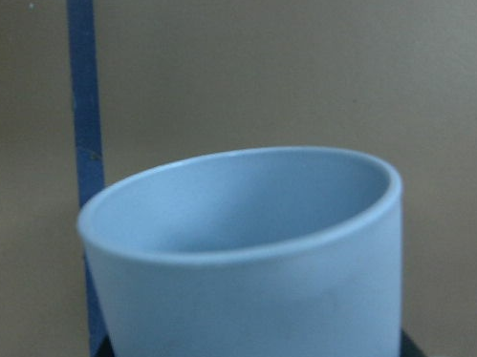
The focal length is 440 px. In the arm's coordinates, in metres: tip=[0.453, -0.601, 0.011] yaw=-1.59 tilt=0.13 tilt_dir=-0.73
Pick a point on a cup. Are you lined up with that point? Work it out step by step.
Cup: at (246, 265)
Spot straight below the gripper: (247, 320)
Gap right in the image: about -0.010 m
Gap up in the image: about 0.037 m
Image right, in the arm's axes = (cos(yaw), sin(yaw)) = (cos(-1.59), sin(-1.59)) = (-0.019, -1.000)
Image up, in the arm's axes = (-sin(yaw), cos(yaw)) = (1.000, -0.019)
Move = gap right * image right + gap up * image up = -0.010 * (-0.019, -1.000) + 0.037 * (1.000, -0.019) = (0.037, 0.009) m
New position = tip + move = (0.453, -0.601) + (0.037, 0.009) = (0.490, -0.592) m
Distance to move = sqrt(0.037^2 + 0.009^2) = 0.038 m
Lined up (within 0.02 m)? 0.038 >= 0.02, so no
